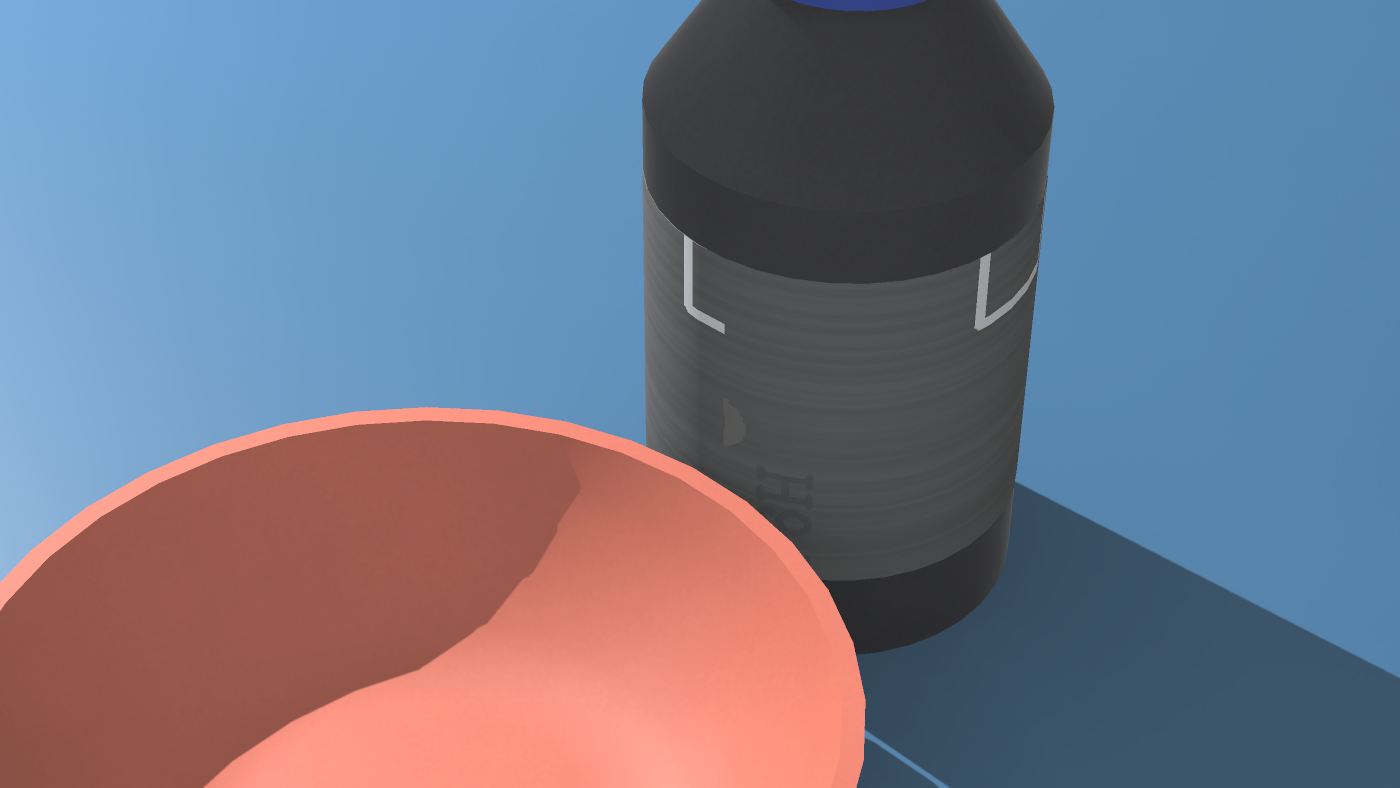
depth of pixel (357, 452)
That's 14.6 inches.
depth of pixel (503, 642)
That's 14.5 inches.
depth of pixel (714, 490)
That's 14.2 inches.
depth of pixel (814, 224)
That's 12.9 inches.
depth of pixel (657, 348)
That's 14.3 inches.
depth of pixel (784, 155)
That's 12.9 inches.
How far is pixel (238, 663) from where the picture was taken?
Close to 14.3 inches.
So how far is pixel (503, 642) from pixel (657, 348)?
approx 1.9 inches
